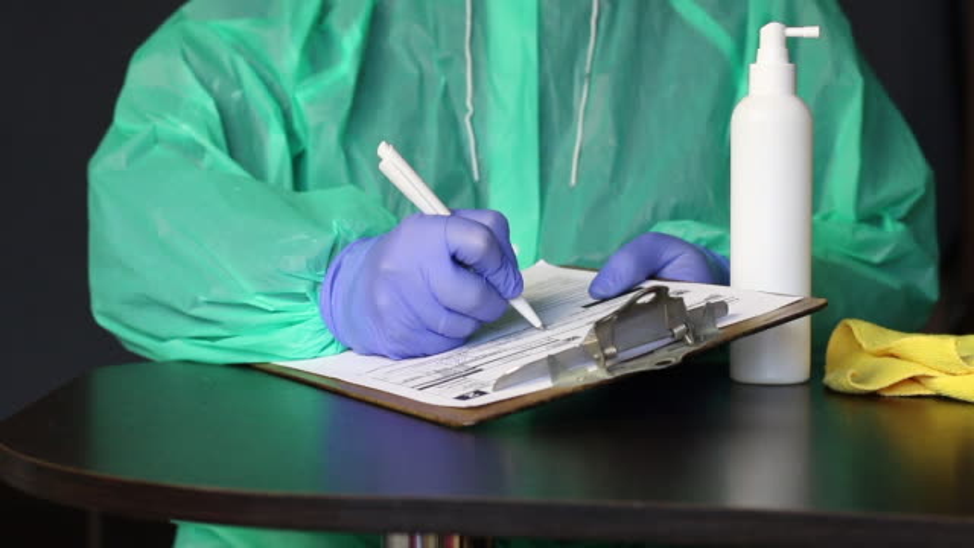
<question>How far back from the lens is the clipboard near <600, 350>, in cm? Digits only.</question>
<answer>103.4</answer>
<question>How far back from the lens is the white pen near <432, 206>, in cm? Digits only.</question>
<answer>117.3</answer>
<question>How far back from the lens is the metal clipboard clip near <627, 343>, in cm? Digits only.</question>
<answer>104.8</answer>
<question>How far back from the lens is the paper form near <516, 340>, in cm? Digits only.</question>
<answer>113.4</answer>
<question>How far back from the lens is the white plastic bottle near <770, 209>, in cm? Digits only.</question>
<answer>108.2</answer>
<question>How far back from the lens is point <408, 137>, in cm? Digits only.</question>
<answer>147.2</answer>
